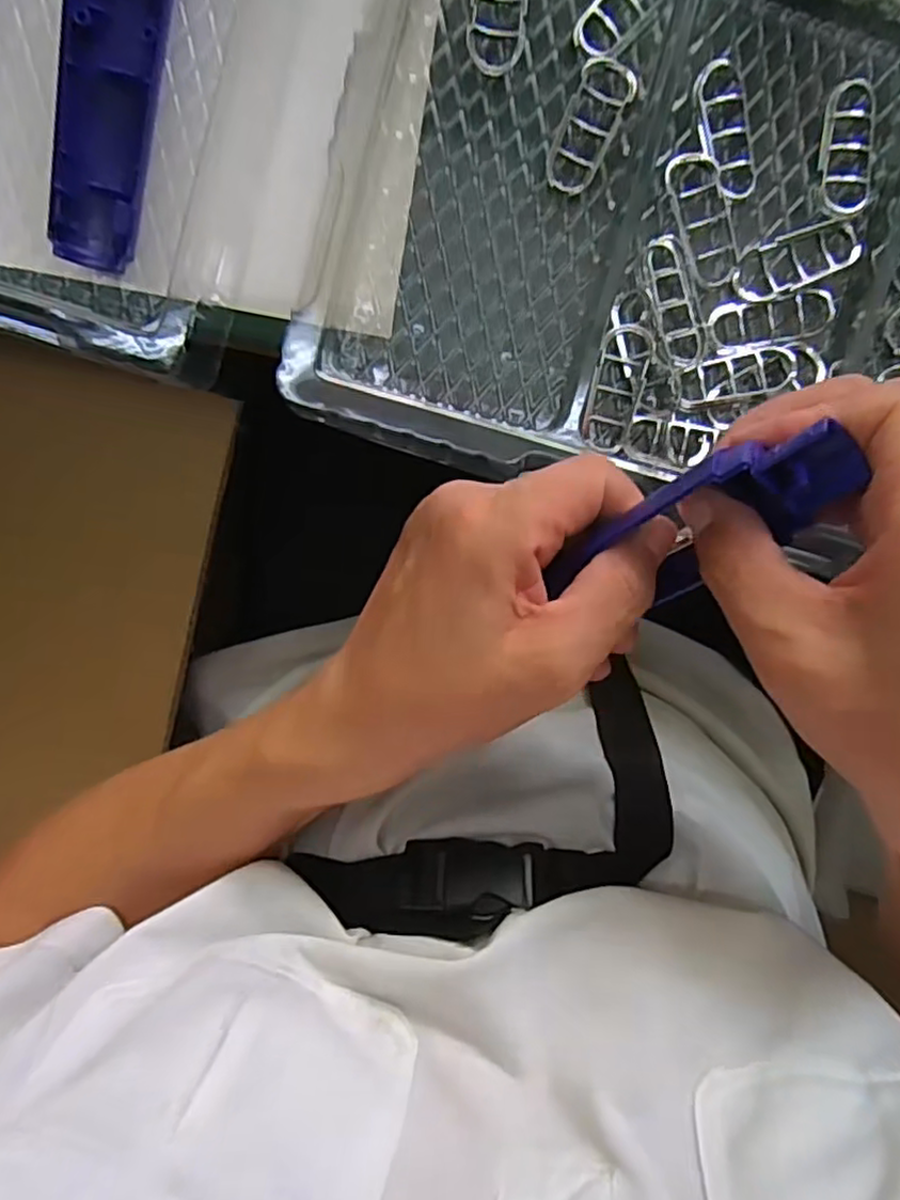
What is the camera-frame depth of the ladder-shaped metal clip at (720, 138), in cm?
29.1
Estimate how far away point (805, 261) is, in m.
0.293
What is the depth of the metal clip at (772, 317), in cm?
30.2
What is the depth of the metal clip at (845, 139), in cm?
29.3
